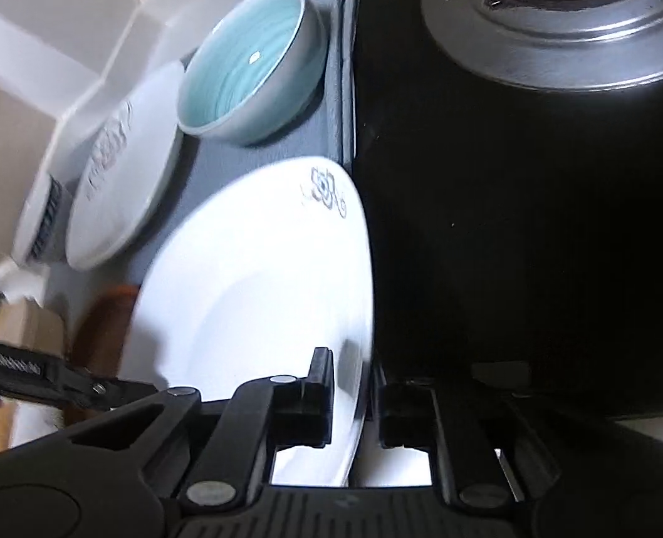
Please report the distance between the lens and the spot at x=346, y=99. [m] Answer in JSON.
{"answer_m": 0.26}
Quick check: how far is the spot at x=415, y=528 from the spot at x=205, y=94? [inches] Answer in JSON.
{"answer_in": 13}
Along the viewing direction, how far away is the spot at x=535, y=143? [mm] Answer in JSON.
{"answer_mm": 181}
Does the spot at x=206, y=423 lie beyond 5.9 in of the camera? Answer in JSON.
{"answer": false}
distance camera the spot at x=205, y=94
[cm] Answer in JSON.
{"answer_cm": 32}
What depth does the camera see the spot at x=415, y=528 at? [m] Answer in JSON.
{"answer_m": 0.05}
